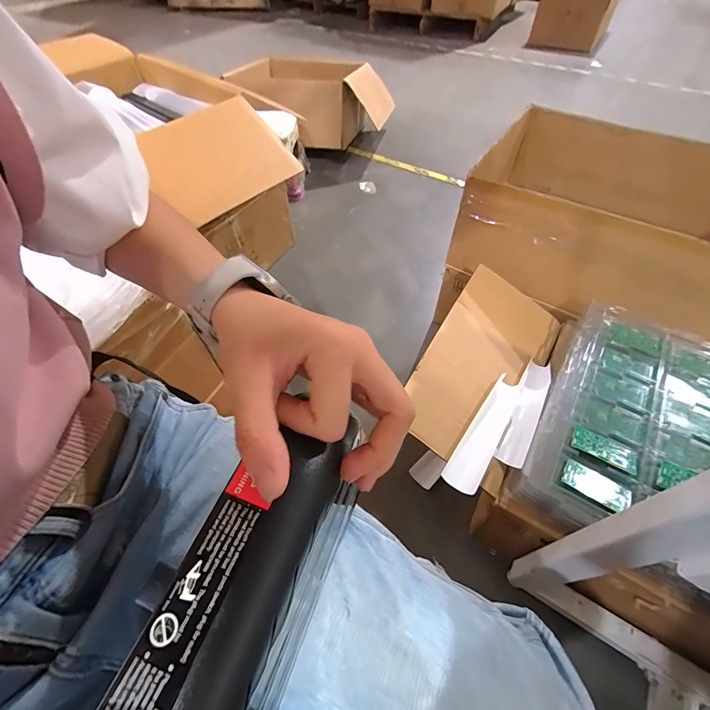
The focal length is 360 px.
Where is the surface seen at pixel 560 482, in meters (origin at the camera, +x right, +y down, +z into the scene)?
(0.313, 0.193, 0.556)

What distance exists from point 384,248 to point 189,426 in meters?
1.31

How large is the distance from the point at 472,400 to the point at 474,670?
48.7 centimetres

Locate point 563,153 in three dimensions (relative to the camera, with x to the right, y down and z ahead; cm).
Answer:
(60.3, -58.7, 103.2)

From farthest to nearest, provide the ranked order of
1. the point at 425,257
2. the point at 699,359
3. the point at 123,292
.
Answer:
the point at 425,257, the point at 699,359, the point at 123,292

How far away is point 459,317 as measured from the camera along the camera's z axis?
2.554 feet

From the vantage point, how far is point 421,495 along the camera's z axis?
2.842 ft

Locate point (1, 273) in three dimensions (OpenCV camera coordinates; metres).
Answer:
(-0.188, -0.044, 0.194)

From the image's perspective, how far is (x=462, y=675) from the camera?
0.24 metres

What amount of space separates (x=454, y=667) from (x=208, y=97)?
1.42 metres

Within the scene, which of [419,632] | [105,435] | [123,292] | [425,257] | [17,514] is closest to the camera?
[17,514]

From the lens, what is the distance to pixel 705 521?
0.31m

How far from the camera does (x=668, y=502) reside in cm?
34.0

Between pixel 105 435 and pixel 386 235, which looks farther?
pixel 386 235

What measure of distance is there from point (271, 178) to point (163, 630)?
40.73 inches

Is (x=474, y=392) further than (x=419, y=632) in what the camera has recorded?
Yes

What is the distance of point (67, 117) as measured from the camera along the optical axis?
0.20m

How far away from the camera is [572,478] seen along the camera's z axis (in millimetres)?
555

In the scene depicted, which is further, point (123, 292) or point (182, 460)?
point (123, 292)

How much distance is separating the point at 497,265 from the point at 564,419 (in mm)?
432

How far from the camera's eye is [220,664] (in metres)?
0.17

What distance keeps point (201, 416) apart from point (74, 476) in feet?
0.36

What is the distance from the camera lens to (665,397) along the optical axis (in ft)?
2.09
